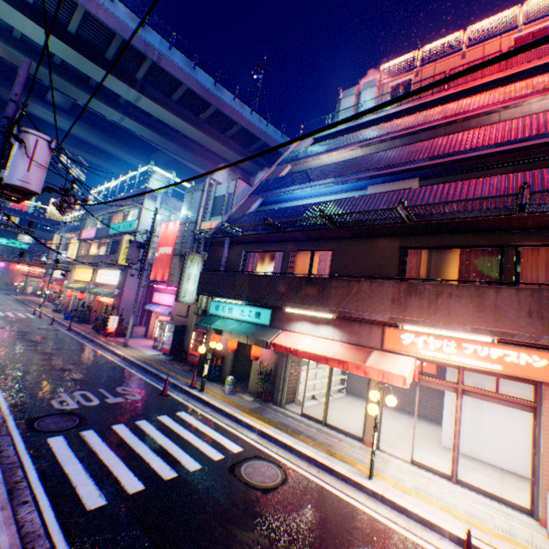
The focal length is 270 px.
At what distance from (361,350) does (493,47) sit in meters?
17.6

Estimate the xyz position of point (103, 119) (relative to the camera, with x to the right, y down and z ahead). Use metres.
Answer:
(-23.52, -21.28, 37.72)

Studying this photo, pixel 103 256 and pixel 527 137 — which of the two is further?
pixel 103 256

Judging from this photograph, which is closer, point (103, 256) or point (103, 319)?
point (103, 319)

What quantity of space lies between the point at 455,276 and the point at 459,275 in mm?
100

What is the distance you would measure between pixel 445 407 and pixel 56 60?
40.9m

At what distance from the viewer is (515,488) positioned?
7988 millimetres

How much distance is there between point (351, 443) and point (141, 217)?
22.4m

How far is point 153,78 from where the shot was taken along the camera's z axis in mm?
27203

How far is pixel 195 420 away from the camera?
9.52m

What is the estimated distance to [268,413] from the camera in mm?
10680

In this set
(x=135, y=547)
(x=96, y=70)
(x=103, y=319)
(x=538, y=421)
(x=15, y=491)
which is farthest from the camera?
(x=96, y=70)

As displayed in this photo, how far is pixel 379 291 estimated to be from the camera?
27.9 feet

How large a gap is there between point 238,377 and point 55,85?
3469 cm

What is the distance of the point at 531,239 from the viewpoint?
754 centimetres

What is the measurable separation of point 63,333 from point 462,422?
25.5 m

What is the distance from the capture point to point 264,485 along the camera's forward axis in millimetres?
6594

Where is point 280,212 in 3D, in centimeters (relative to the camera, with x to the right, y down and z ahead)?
(26, -295, 1303)

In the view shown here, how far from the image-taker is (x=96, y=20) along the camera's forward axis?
881 inches

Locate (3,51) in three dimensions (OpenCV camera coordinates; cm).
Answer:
(-2446, -2012, 2481)

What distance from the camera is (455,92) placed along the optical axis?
14.2 metres

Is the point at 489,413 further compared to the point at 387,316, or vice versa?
the point at 489,413

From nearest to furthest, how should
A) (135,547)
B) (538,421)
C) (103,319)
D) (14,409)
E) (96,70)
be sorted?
(135,547)
(538,421)
(14,409)
(103,319)
(96,70)
